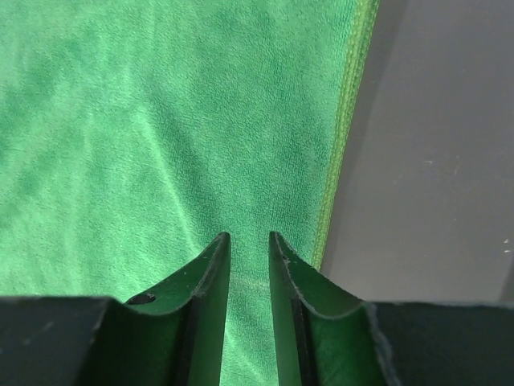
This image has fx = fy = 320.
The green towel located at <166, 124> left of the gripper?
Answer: yes
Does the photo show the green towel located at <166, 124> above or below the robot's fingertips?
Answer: above
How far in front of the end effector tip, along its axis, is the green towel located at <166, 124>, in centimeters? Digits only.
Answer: 6.7
